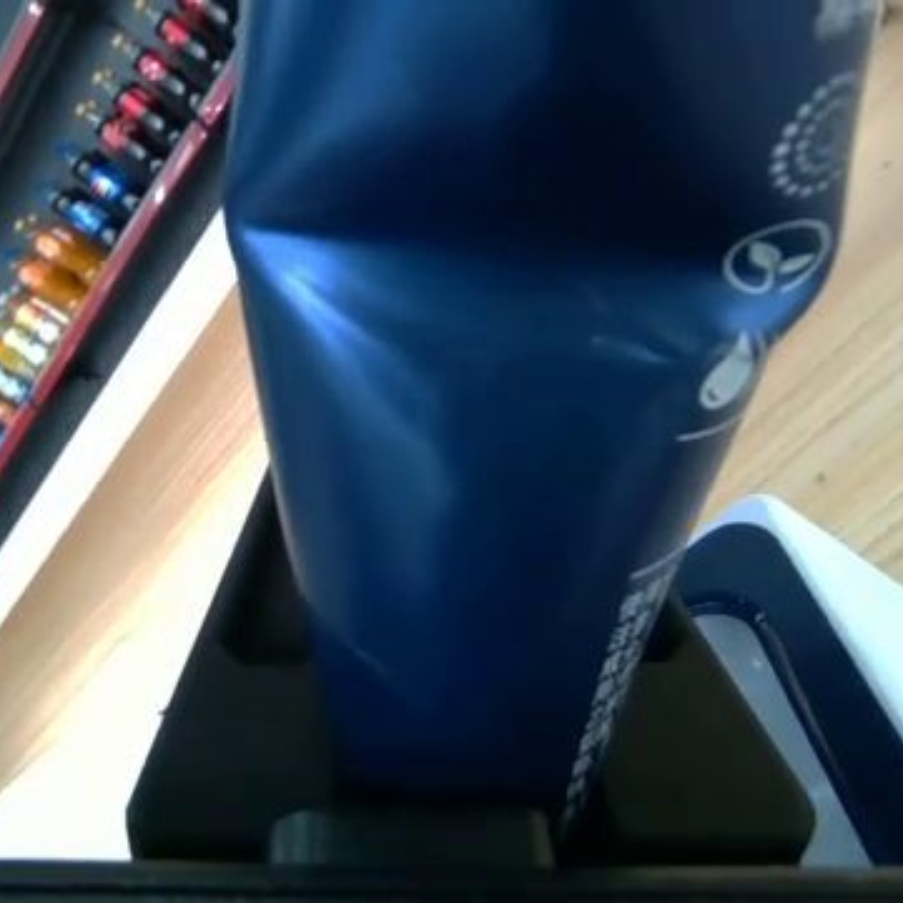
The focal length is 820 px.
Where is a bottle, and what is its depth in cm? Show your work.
Location: (96, 171)
Opposite edges: (67, 144), (133, 209)
Apparent size = √((133 − 67)² + (209 − 144)²) = 93 px
Physical size ≈ 20.1 cm
Distance from the camera = focal length × physical size / apparent size = 820 × 20.1 / 93 = 177.2 cm
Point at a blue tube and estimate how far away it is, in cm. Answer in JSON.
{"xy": [512, 329], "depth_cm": 4.9}
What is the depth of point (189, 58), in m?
1.657
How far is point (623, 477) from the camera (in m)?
0.052
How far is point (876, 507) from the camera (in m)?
0.225
